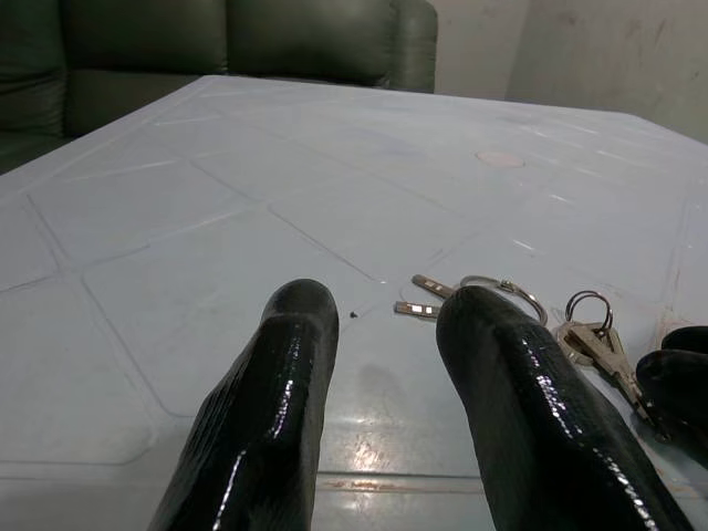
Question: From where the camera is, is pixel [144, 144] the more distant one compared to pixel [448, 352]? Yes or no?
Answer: yes

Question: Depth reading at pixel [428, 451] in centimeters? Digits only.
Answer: 13.5

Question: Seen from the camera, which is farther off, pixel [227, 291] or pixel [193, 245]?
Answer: pixel [193, 245]

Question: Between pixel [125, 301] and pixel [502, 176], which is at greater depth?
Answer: pixel [502, 176]

